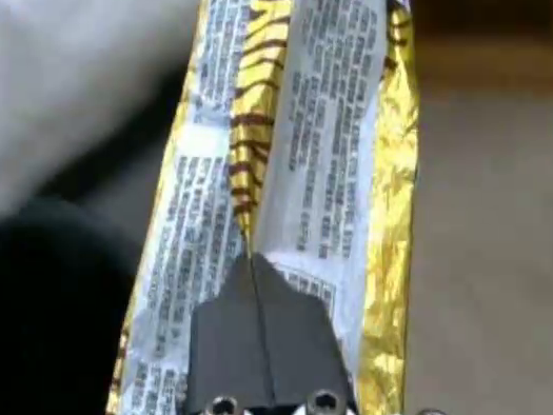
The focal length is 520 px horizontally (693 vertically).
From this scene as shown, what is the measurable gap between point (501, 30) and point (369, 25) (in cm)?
121.5

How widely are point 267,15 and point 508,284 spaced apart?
27.46 inches

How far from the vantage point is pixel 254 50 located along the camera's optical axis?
181 millimetres

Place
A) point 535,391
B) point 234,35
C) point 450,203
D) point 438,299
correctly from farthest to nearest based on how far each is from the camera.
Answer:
point 450,203 → point 438,299 → point 535,391 → point 234,35

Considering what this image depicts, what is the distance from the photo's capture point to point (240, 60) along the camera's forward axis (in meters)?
0.18

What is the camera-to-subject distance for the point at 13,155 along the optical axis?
2.281ft

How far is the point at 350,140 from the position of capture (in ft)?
0.59

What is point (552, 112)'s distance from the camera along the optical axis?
43.86 inches

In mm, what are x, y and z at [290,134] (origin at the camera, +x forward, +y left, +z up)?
(174, -4, 18)

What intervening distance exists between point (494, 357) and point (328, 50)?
1.962ft

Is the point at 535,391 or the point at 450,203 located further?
the point at 450,203

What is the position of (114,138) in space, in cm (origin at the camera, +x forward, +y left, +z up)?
(87.2, 28.1, 8.9)

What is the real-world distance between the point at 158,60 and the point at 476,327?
59.4cm

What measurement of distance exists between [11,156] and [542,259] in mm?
777

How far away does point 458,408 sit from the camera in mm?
649

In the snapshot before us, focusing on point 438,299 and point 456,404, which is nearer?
point 456,404

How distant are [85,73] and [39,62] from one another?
7.5 cm

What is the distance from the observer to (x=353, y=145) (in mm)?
179

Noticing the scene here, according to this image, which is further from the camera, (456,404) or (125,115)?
(125,115)

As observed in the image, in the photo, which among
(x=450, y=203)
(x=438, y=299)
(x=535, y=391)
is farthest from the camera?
(x=450, y=203)

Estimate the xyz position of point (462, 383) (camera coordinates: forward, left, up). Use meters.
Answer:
(0.671, -0.229, -0.166)

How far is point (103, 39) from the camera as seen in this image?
2.509 feet

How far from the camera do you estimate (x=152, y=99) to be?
0.92 metres
